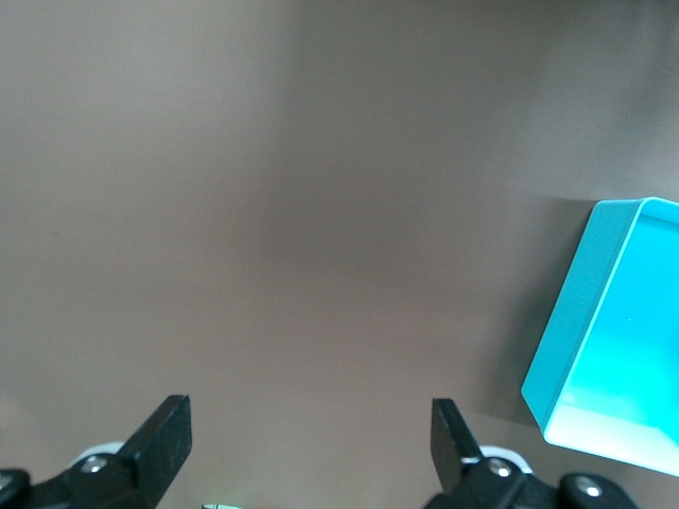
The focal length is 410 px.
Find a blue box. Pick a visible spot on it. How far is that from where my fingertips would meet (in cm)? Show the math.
Where the fingertips would meet: at (315, 405), depth ≈ 16.4 cm
Blue box: at (599, 391), depth ≈ 60.8 cm
Ahead = object depth - fingertip depth = 60.8 - 16.4 = 44.4 cm
Right of the fingertips ≈ 39.6 cm
Down from the fingertips ≈ 14.3 cm
Distance = sqrt(ahead^2 + right^2 + down^2) = sqrt(44.4^2 + 39.6^2 + 14.3^2) = 61.2 cm
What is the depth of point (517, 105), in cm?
51.8
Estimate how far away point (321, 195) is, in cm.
54.7
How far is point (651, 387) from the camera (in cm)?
60.5
